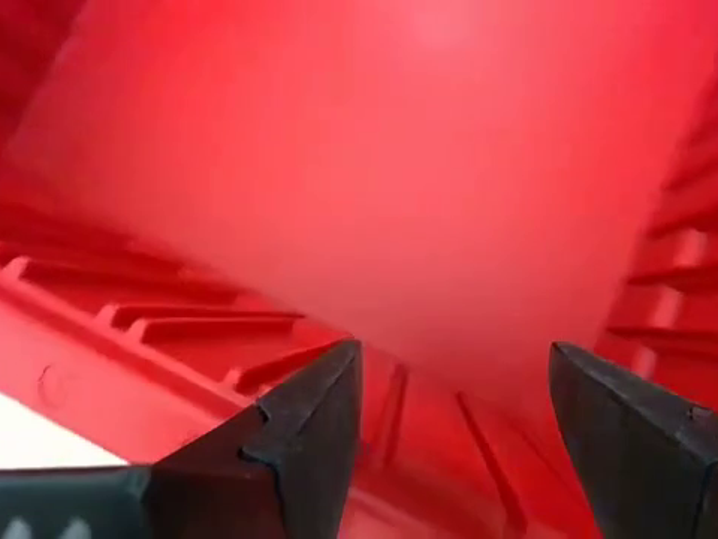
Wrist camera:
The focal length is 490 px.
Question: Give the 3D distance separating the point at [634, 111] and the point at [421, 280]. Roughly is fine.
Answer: 14 cm.

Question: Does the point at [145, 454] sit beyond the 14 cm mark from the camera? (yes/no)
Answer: No.

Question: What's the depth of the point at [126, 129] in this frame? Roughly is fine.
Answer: 24 cm.

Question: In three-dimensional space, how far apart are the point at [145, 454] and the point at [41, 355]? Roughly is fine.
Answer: 3 cm.

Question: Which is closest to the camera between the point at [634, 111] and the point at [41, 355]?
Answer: The point at [41, 355].

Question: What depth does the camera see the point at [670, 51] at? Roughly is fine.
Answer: 23 cm.

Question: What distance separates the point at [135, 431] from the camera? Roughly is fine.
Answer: 10 cm.

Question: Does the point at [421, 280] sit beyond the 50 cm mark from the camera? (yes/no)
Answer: No.

